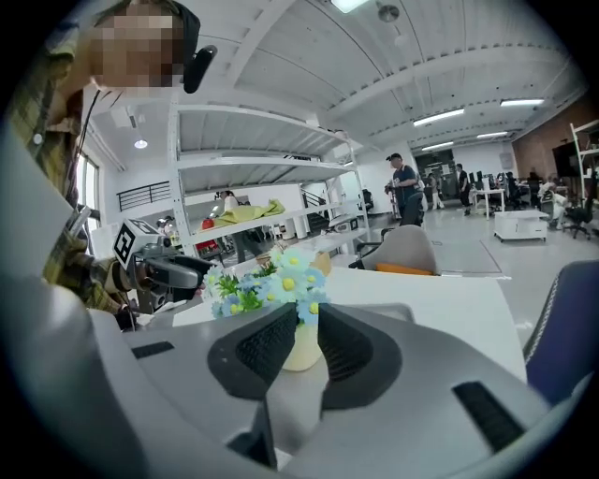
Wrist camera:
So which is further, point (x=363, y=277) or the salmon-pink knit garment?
Not in the image.
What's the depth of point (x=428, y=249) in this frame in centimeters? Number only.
61
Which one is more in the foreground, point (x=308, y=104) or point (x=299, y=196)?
point (x=308, y=104)
